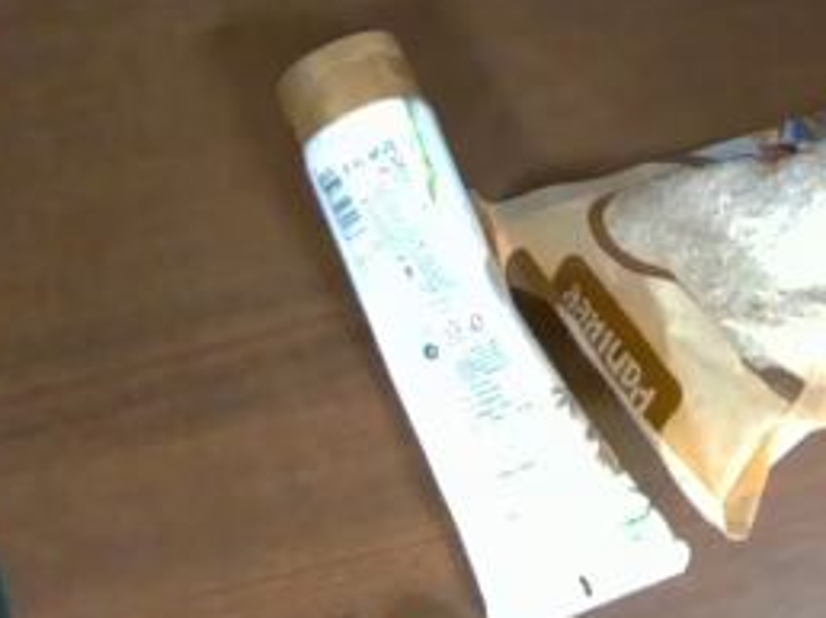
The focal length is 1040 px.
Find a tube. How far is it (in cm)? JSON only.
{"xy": [561, 526], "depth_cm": 33.6}
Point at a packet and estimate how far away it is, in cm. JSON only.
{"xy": [766, 270], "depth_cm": 38.6}
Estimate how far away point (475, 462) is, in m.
0.34
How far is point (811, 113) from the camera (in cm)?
43.6
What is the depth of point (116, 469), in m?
0.36
